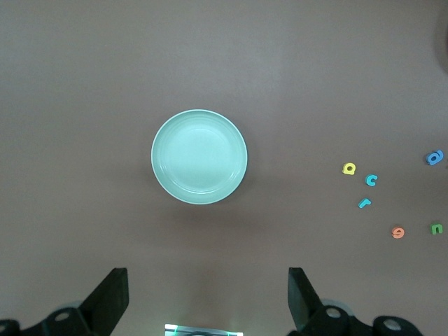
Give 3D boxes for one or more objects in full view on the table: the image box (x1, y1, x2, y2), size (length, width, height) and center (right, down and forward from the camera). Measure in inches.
1. mint green plate: [151, 110, 247, 204]; [7.6, 7.5, 0.8]; [-2.0, -0.9, 22.6] in

